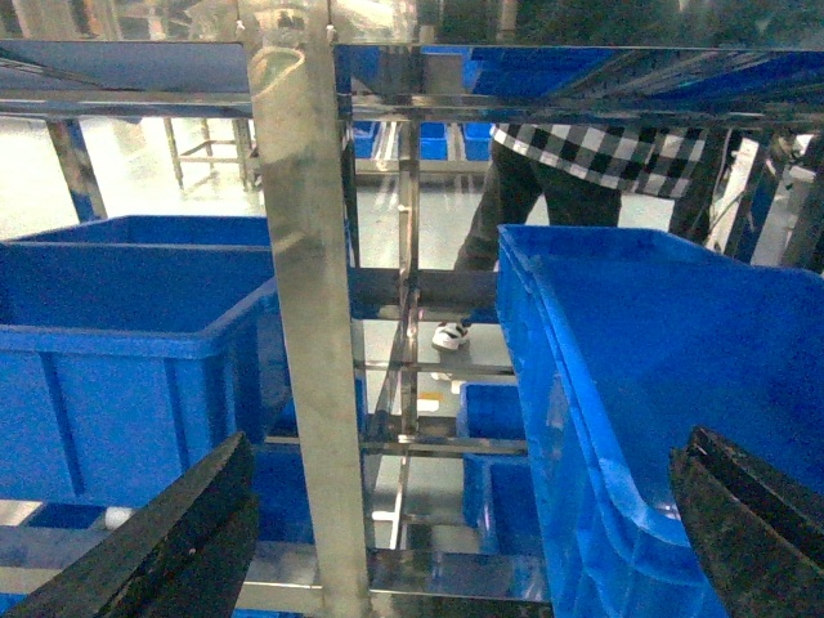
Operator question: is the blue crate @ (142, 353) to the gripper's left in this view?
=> Yep.
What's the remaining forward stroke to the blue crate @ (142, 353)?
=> Along the gripper's pointing direction, the blue crate @ (142, 353) lies ahead of the fingertips by 25.4 cm.
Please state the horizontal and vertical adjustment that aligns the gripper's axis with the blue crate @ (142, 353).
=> The sideways and vertical offset from the gripper's axis to the blue crate @ (142, 353) is 22.2 cm left and 15.1 cm down.
